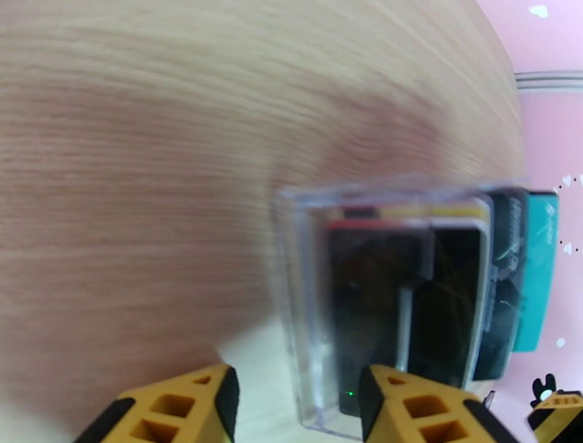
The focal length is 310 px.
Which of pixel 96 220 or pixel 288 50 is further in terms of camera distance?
pixel 288 50

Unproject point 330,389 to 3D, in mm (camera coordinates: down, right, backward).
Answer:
(71, 16, -120)

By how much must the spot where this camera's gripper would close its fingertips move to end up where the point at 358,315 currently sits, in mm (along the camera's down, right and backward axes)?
(-18, 20, -10)

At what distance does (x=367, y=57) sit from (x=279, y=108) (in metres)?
0.06

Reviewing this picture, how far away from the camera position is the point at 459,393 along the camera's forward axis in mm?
64

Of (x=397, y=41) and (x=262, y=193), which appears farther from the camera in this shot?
(x=397, y=41)

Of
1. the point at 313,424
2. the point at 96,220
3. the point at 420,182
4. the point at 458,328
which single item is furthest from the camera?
the point at 420,182

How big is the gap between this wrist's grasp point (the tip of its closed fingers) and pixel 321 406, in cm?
4.8

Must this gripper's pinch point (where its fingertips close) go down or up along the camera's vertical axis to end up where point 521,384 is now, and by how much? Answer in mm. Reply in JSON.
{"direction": "down", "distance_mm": 329}

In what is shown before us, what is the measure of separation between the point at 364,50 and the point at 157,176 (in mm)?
109

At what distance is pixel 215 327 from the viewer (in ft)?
0.29

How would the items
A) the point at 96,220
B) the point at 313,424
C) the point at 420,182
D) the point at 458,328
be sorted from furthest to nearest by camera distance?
the point at 420,182 > the point at 313,424 > the point at 458,328 > the point at 96,220

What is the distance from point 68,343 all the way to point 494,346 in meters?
0.15

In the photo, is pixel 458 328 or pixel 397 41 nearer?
pixel 458 328

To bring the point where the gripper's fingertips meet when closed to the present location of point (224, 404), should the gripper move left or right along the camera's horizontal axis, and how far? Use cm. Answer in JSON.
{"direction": "left", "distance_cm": 2.2}

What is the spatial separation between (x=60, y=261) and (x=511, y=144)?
1.602 feet

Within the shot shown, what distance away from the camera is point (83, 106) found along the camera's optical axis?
0.195 feet

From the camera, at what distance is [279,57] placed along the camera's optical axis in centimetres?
9.6

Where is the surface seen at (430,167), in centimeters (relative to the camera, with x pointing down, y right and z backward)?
(-3.5, 8.1, -16.7)

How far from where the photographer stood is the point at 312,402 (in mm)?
120

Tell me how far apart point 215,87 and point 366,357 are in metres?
0.10

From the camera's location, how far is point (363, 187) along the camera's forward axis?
0.13 m

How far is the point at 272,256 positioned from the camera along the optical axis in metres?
0.10

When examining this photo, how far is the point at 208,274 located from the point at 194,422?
4.4cm

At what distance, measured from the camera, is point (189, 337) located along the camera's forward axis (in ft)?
0.28

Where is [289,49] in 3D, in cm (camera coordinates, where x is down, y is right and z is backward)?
(-6.5, -0.1, -9.8)

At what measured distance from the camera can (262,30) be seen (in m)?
0.09
